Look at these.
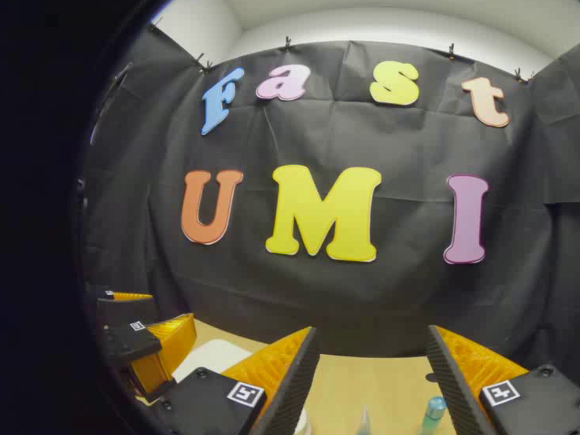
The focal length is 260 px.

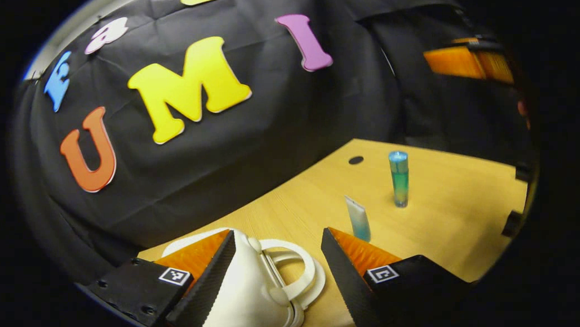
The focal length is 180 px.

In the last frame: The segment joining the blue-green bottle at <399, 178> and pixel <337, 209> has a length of 0.185 metres.
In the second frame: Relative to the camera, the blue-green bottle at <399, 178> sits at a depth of 0.275 metres.
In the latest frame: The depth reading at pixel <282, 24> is 0.462 metres.
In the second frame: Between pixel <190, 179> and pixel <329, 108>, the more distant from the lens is pixel <329, 108>.
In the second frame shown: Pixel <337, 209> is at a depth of 0.410 metres.
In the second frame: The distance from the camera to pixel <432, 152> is 0.414 metres.
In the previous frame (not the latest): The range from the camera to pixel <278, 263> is 0.838 metres.
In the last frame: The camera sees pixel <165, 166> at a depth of 0.451 metres.
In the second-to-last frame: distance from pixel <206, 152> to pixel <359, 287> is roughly 0.764 metres
